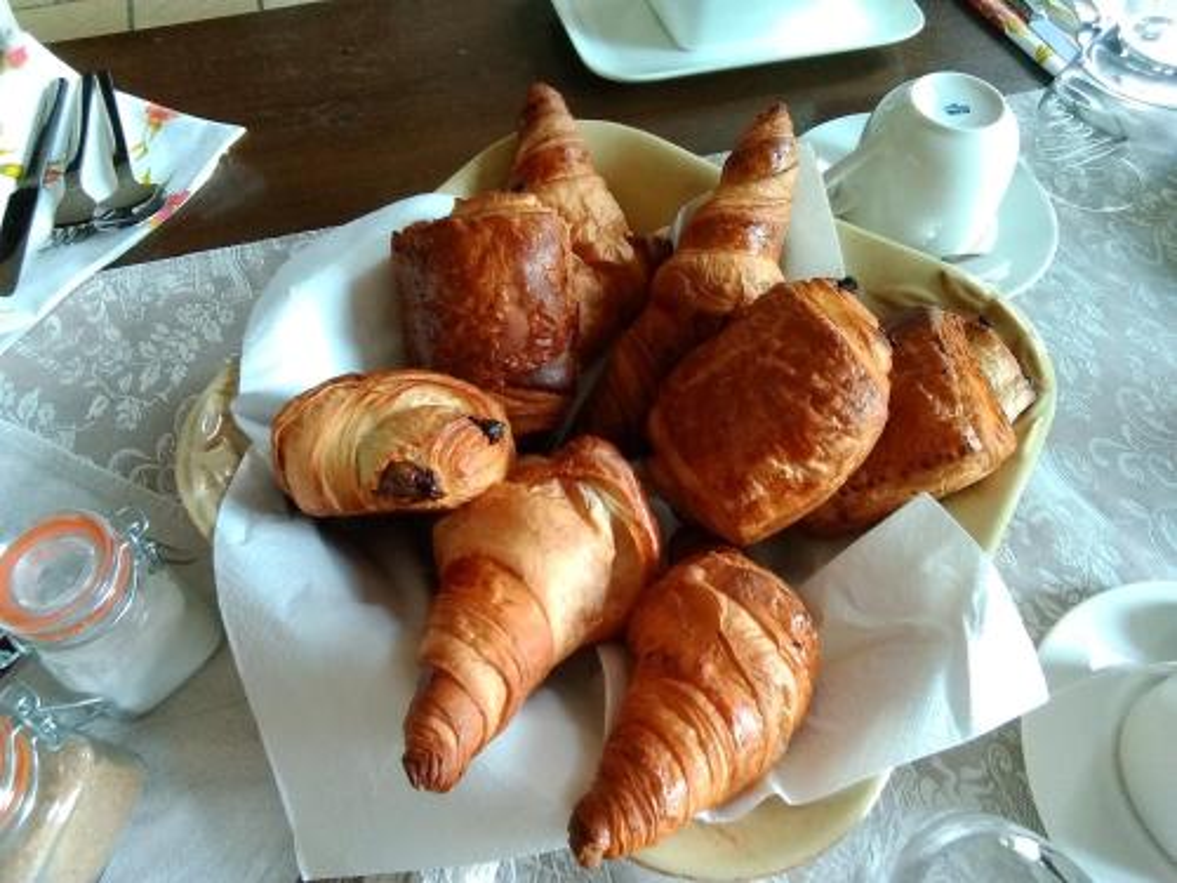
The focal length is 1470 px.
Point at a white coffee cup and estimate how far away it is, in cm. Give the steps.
Pixel: (931, 166)
Opposite edges: (865, 227), (1001, 97)
Size in the image = √((1001 - 865)² + (227 - 97)²) = 188 px
Actual size ≈ 8.7 cm
Distance from the camera = focal length × actual size / size in the image = 1470 × 8.7 / 188 = 68.0 cm
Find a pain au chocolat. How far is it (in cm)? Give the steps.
Pixel: (770, 410)
Opposite edges: (683, 514), (862, 307)
Size in the image = √((862 - 683)² + (514 - 307)²) = 274 px
Actual size ≈ 9.8 cm
Distance from the camera = focal length × actual size / size in the image = 1470 × 9.8 / 274 = 52.6 cm
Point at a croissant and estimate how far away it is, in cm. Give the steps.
Pixel: (526, 596)
Opposite edges: (408, 775), (615, 450)
Size in the image = √((615 - 408)² + (775 - 450)²) = 385 px
Actual size ≈ 13.2 cm
Distance from the camera = focal length × actual size / size in the image = 1470 × 13.2 / 385 = 50.4 cm
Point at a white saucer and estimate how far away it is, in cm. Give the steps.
Pixel: (1013, 215)
Opposite edges: (818, 125), (1053, 257)
Size in the image = √((1053 - 818)² + (257 - 125)²) = 270 px
Actual size ≈ 13.3 cm
Distance from the camera = focal length × actual size / size in the image = 1470 × 13.3 / 270 = 72.4 cm
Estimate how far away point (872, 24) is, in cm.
83.7
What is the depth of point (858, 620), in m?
0.526
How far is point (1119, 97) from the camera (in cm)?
80.7
